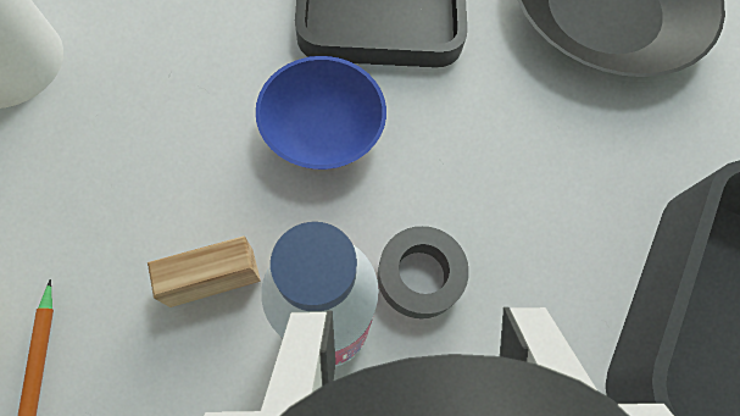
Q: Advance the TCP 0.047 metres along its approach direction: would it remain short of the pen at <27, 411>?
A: Yes.
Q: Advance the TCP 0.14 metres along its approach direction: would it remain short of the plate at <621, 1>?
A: Yes.
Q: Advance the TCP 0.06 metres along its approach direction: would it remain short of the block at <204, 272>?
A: Yes.
